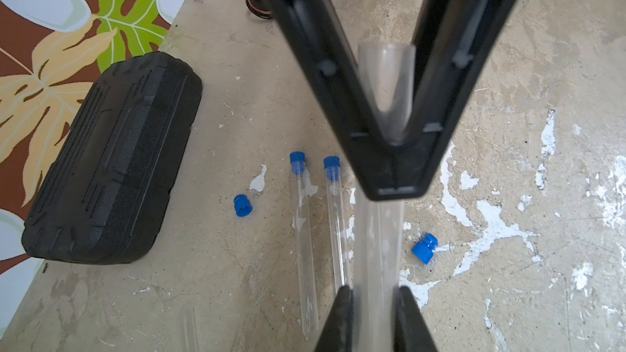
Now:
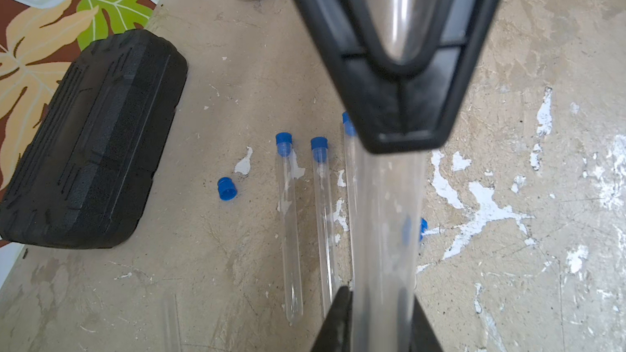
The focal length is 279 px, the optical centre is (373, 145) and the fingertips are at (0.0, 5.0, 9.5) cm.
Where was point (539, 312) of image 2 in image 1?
[547, 328]
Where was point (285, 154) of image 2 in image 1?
[298, 172]
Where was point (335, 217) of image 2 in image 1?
[348, 234]
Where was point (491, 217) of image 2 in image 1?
[499, 235]
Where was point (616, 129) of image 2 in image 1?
[617, 151]
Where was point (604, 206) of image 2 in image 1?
[607, 225]
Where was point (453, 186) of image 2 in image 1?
[461, 205]
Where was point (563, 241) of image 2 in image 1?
[569, 258]
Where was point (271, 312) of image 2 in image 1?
[287, 326]
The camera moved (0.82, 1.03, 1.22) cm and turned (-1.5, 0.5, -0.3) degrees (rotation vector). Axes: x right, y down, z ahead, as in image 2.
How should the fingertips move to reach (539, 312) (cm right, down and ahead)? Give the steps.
Same point in image 1: (547, 328)
Lens distortion: small
Corrected for the turn = (547, 328) rotated by (1.5, -0.5, 0.3) degrees = (540, 318)
Shift in y = 318 − 312 = 6 px, too small to triangulate
Depth ≈ 18.4 cm
Right of the camera ≈ 11.0 cm
Down from the camera ≈ 10.4 cm
Offset = (right, down, depth) − fingertips = (11.0, 10.4, 18.4) − (0.0, 5.0, 9.5) = (11.0, 5.4, 8.9) cm
If I closed now, would that point be between the fingertips? no
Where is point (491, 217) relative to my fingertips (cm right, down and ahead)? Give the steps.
Same point in image 1: (499, 235)
Lens distortion: small, but non-square pixels can throw off triangulation
Depth ≈ 21.3 cm
Right of the camera ≈ 9.0 cm
Down from the camera ≈ 5.2 cm
Offset = (right, down, depth) − fingertips = (9.0, 5.2, 21.3) − (0.0, 5.0, 9.5) = (9.0, 0.2, 11.8) cm
If I closed now, would that point be between the fingertips? no
